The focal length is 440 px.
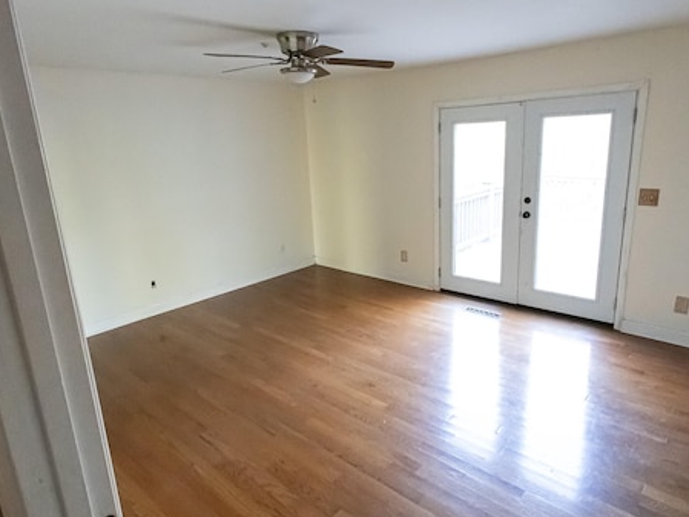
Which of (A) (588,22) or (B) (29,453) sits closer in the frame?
(B) (29,453)

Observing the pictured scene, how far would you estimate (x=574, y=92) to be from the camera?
335 cm

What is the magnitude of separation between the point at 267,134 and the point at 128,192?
1.67 meters

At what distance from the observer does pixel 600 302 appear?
142 inches

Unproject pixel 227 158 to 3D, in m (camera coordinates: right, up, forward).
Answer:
(-1.24, 1.07, 4.72)

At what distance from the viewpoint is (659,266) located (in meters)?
3.24

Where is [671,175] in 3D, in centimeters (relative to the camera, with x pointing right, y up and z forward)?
(235, 60, 305)

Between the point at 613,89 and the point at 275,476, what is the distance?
3.45 meters

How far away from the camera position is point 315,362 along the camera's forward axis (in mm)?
3321

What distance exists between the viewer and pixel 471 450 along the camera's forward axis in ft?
7.63

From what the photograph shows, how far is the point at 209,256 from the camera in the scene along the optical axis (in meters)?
4.77

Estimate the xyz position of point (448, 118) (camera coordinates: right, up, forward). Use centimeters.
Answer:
(101, 134, 415)

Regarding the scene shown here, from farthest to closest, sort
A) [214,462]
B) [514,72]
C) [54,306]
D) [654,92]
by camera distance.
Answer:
[514,72] → [654,92] → [214,462] → [54,306]

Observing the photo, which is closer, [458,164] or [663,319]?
[663,319]

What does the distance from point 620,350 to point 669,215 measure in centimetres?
106

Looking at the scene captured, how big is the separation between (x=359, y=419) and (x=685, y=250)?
2633 mm

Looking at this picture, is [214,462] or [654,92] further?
[654,92]

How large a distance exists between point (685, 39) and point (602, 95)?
572 millimetres

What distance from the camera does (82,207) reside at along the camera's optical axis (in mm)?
3813

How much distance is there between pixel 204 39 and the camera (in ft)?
9.19

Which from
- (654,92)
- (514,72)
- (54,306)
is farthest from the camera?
(514,72)

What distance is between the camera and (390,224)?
490cm

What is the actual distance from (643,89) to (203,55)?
10.5 feet
